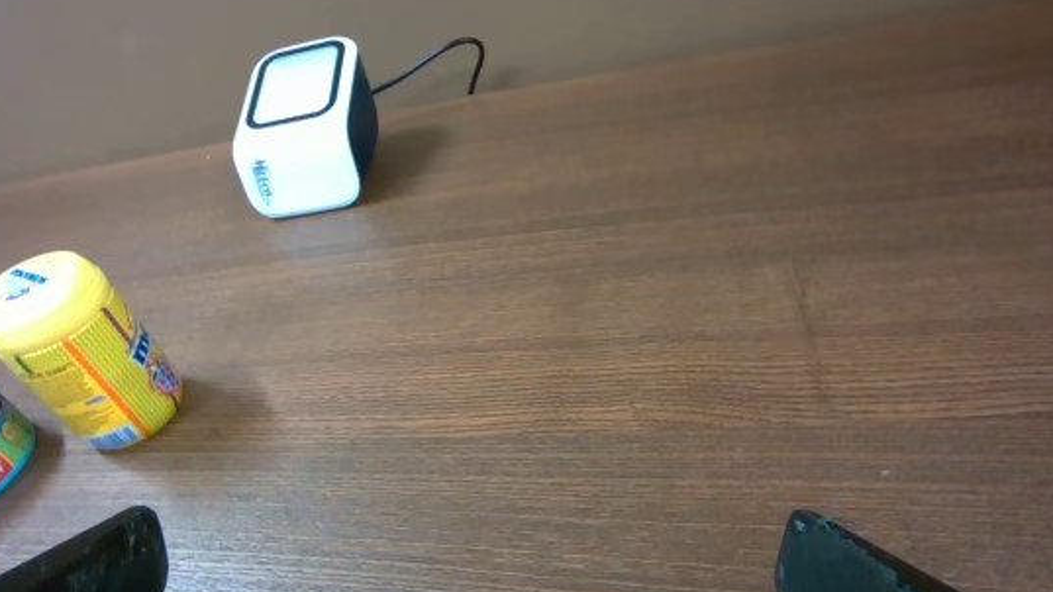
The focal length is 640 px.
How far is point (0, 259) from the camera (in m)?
0.555
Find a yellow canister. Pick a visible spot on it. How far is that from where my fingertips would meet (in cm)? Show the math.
Where the fingertips would meet: pixel (471, 539), depth ≈ 9.5 cm
Yellow canister: pixel (57, 326), depth ≈ 27.6 cm
Ahead = object depth − fingertip depth = 27.6 − 9.5 = 18.1 cm
Right of the fingertips ≈ -18.1 cm
Down from the fingertips ≈ -2.6 cm
Straight-line distance = √(ahead² + right² + down²) = √(18.1² + (-18.1)² + (-2.6)²) = 25.7 cm
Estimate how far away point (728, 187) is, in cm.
37.4
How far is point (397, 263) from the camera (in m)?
0.396
